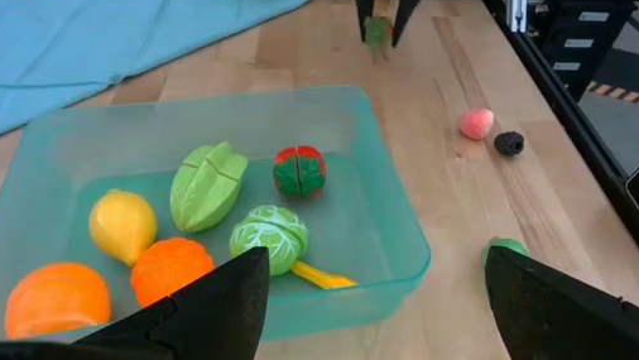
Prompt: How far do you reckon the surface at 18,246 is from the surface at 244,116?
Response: 7.0 in.

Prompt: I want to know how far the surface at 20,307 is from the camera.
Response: 8.6 in.

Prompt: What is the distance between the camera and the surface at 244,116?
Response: 13.2 in.

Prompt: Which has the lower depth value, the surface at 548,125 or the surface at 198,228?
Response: The surface at 198,228.

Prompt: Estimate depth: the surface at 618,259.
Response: 11.9 in.

